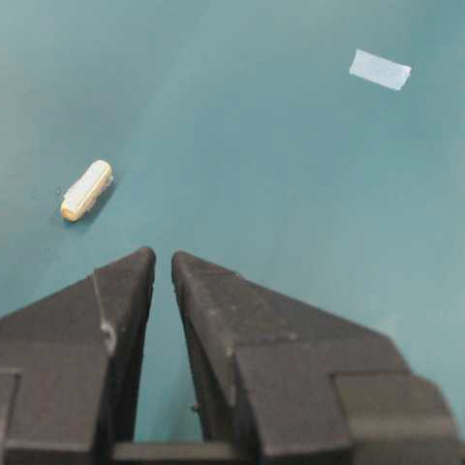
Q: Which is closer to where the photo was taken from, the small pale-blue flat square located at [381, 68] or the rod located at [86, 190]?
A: rod
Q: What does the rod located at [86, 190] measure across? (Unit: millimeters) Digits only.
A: 10
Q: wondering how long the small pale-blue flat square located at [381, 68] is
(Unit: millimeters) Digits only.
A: 28
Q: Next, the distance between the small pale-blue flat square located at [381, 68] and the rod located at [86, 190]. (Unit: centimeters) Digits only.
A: 16.8
